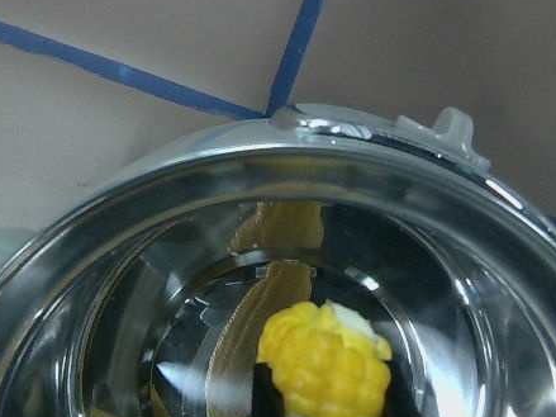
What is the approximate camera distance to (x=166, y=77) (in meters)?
0.300

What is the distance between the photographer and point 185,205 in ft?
0.580

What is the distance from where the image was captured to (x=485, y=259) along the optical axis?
19.0 centimetres

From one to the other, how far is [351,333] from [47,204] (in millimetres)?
207

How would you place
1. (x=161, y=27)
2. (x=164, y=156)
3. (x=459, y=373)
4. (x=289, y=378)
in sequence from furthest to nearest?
1. (x=161, y=27)
2. (x=459, y=373)
3. (x=164, y=156)
4. (x=289, y=378)

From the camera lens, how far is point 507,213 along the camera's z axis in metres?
0.177

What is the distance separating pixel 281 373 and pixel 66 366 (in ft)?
0.387

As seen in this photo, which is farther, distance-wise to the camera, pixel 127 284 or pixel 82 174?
pixel 82 174

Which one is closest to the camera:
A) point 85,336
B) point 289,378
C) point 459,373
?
point 289,378

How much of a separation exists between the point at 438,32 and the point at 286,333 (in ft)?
0.659

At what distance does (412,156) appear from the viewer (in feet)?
0.577

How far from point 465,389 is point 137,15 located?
0.790 ft

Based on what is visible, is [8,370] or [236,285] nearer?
[8,370]

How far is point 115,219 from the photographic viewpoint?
0.577 feet

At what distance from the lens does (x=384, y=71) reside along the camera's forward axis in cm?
30.2

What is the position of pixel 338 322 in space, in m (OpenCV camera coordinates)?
(0.017, 0.032, 0.165)

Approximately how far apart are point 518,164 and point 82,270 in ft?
0.752

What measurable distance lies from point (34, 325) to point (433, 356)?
0.583 ft

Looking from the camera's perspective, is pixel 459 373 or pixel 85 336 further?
pixel 459 373

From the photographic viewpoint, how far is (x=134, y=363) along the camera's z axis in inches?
10.55

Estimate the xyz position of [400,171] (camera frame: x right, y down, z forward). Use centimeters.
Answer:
(3.7, -1.1, 17.5)

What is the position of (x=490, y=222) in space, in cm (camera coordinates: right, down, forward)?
(6.5, 0.4, 18.0)

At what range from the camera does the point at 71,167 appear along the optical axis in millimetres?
306
